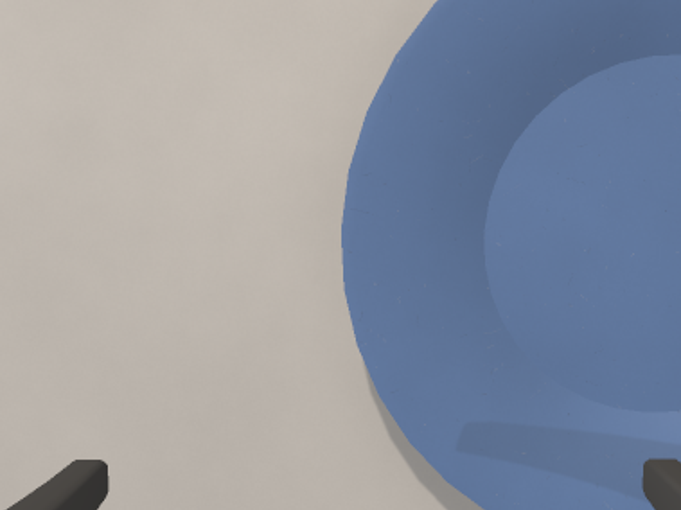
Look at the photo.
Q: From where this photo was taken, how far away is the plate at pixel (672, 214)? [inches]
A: 6.4 in
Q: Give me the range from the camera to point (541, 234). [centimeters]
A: 16.6 cm
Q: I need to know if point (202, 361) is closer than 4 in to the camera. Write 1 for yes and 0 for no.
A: 0
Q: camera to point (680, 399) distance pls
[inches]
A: 6.6 in
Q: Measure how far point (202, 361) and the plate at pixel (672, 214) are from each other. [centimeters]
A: 13.4 cm
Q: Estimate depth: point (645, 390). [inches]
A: 6.7 in
